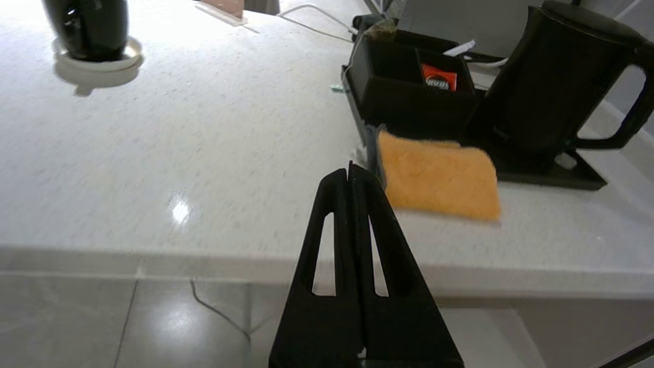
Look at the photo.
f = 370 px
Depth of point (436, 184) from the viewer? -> It's about 41.2 centimeters away.
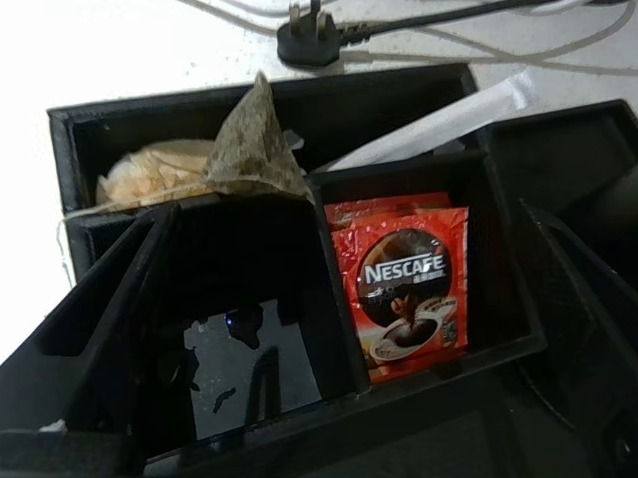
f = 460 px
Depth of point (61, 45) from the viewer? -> It's about 26.1 centimeters away.
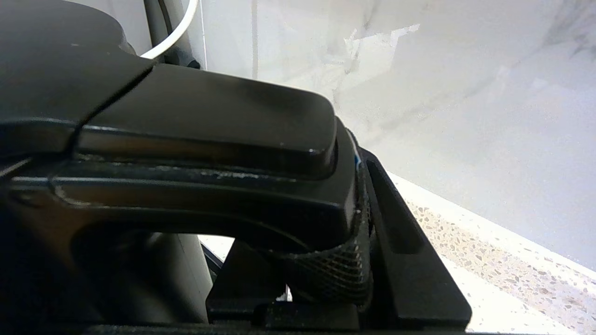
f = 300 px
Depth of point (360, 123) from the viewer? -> It's about 29.3 centimeters away.
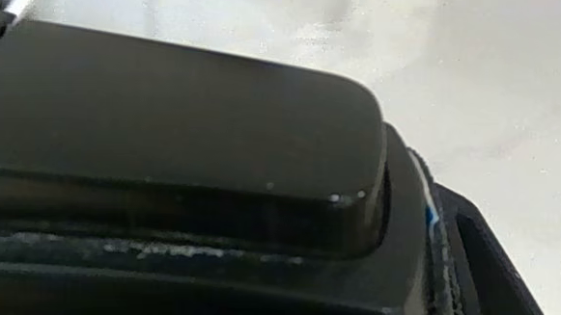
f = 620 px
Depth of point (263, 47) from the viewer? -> It's about 35.0 centimeters away.
